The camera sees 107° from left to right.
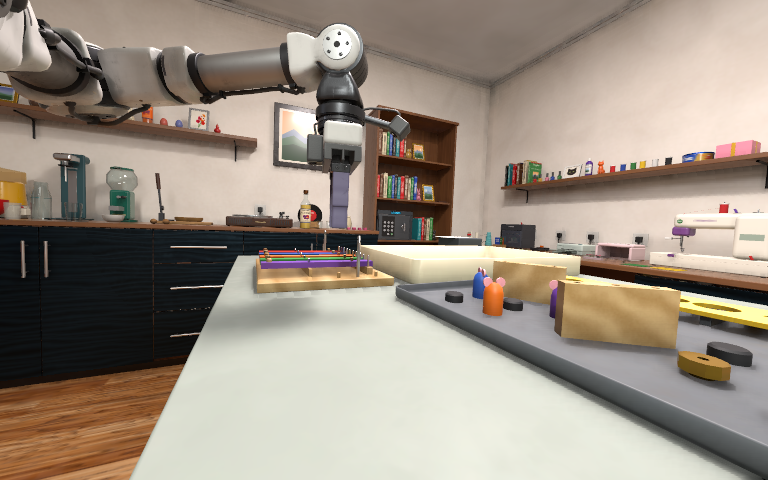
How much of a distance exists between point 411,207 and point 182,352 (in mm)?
2111

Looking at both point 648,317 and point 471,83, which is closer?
point 648,317

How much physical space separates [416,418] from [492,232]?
3178 millimetres

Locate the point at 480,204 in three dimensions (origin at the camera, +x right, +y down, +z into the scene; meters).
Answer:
(1.087, -0.400, 3.232)

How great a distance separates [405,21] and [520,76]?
1.311 meters

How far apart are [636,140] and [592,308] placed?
7.753 ft

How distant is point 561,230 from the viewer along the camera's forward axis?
2.407 meters

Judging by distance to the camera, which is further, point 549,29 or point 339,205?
point 549,29

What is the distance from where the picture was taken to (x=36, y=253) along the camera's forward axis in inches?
56.44

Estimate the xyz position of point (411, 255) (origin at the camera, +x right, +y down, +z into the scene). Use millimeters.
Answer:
(86, 49, 899)

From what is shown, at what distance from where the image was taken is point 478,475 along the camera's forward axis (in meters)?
0.130

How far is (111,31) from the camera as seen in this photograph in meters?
1.878

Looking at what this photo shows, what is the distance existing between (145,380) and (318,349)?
1953 millimetres

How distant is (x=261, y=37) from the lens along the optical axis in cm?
223.4

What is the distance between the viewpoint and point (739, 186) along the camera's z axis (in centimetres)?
153.0

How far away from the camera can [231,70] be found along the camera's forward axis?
15.40 inches

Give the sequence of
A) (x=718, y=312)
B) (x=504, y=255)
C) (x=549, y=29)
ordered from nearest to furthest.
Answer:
(x=718, y=312)
(x=504, y=255)
(x=549, y=29)

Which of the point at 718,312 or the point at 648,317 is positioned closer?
the point at 648,317

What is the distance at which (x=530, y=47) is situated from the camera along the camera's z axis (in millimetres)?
2496

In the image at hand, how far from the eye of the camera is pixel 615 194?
2.057 metres

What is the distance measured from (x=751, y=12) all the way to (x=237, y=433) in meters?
2.738

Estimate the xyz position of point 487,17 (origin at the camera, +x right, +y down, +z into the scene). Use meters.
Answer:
(0.780, -1.677, 2.162)

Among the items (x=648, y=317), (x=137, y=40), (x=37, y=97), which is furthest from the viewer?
(x=137, y=40)
